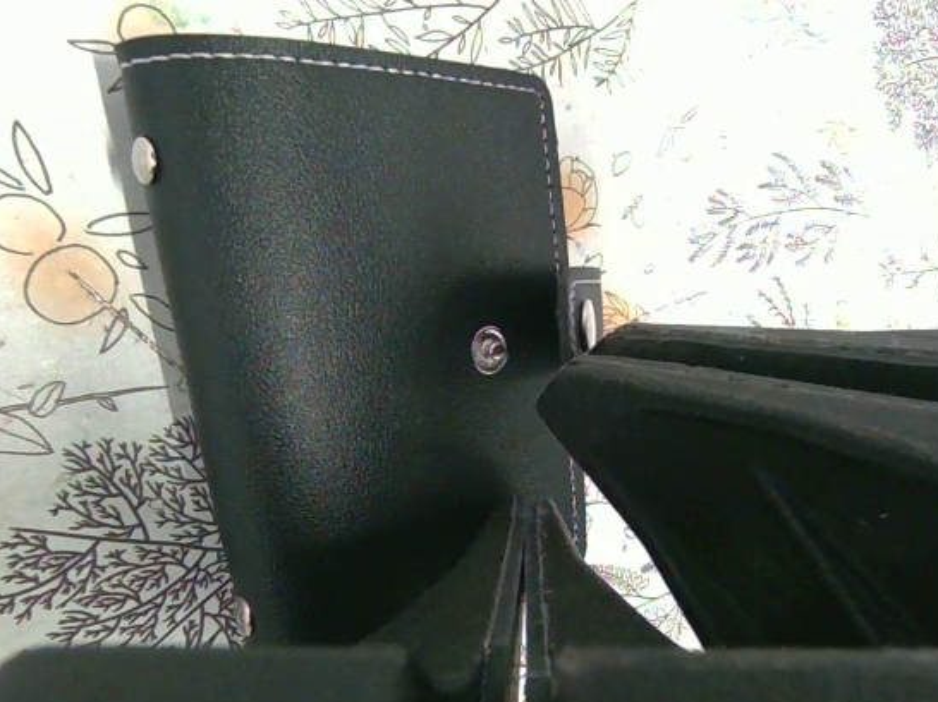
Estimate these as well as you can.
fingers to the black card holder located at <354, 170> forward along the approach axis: 1.0 in
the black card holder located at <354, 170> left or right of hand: Left
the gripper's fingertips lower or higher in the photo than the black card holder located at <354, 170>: Lower
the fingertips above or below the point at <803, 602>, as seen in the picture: Above
